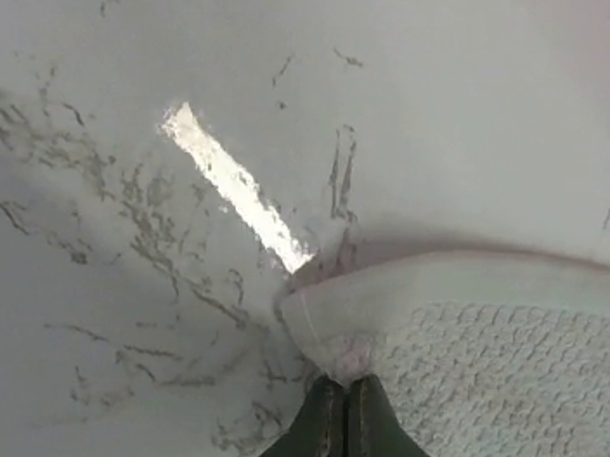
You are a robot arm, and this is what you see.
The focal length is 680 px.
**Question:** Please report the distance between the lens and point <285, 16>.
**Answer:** Approximately 13.1 cm.

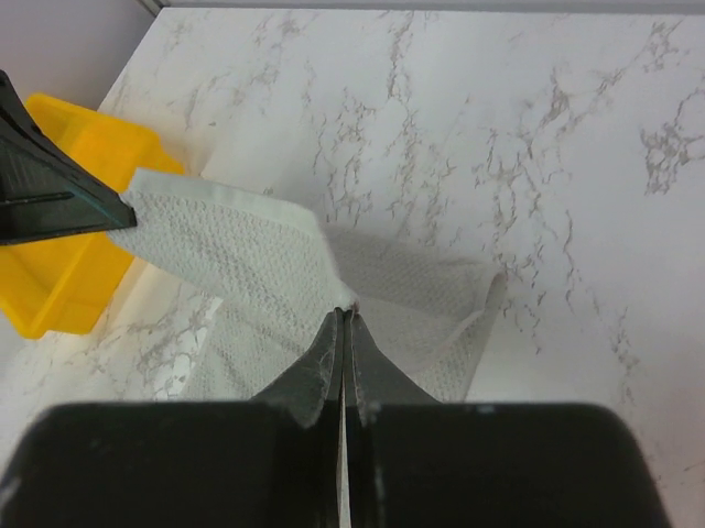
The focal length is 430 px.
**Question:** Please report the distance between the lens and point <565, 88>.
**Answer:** Approximately 31.9 cm.

